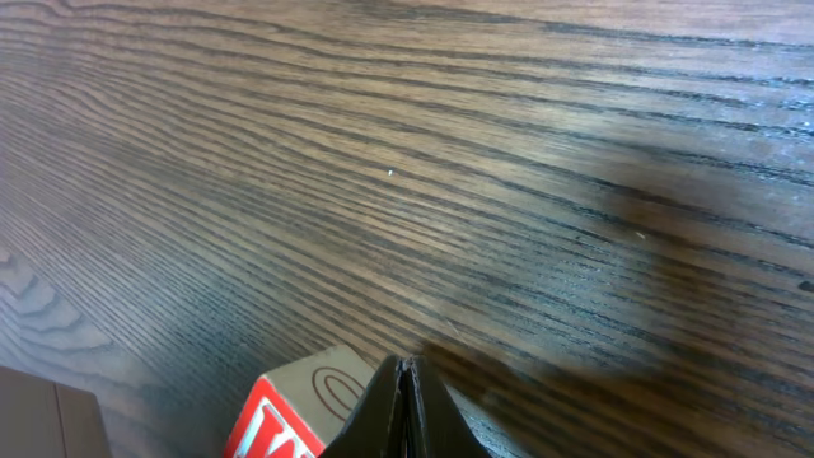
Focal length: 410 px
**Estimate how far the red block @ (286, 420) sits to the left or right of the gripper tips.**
Best guess: 2.5 cm left.

